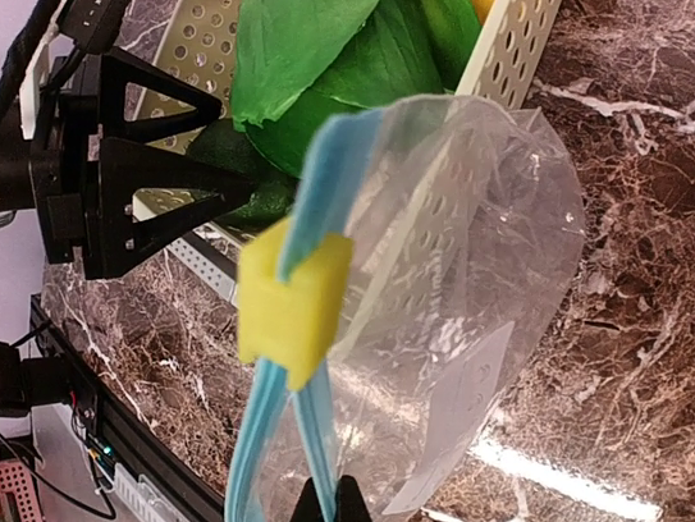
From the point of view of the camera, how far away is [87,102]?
163 mm

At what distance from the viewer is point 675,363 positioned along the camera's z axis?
15.6 centimetres

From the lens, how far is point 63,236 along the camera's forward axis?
0.159 metres

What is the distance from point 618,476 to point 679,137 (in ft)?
0.527

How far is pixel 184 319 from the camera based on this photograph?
0.341m

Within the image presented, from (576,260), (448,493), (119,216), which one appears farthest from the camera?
(448,493)

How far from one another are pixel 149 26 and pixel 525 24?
428 millimetres

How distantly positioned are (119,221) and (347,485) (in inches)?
5.46

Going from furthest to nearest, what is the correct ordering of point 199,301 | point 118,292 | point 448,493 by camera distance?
1. point 118,292
2. point 199,301
3. point 448,493

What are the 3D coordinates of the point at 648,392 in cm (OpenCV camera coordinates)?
(13.8, 5.8, 16.2)

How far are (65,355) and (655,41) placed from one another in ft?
2.121

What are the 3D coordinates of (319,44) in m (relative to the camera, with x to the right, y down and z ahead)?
(-0.009, -0.075, 0.139)

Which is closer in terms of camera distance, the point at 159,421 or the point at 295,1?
the point at 295,1

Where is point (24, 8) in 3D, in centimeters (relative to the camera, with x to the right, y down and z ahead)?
(-47.4, -38.3, 45.4)

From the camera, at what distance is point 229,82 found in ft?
0.959

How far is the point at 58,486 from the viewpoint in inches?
21.74

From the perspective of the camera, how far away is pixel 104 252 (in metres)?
0.168

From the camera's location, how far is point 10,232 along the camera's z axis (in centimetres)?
53.1

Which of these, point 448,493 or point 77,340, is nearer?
point 448,493

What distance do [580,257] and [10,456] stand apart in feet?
2.920

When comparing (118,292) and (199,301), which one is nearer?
(199,301)

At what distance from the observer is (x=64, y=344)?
19.55 inches

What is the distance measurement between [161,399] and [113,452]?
149 mm
